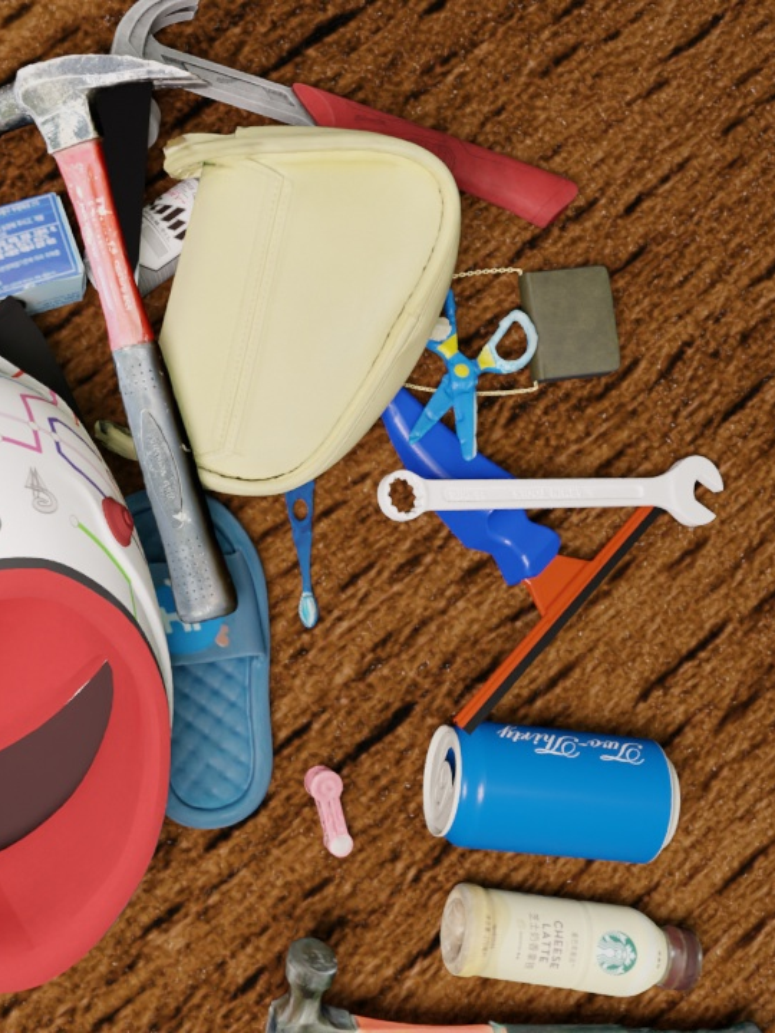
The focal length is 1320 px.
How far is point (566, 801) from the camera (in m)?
0.790
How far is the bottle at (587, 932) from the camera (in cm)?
83.9
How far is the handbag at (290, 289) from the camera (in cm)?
79.0
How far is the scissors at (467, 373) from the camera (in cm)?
83.7
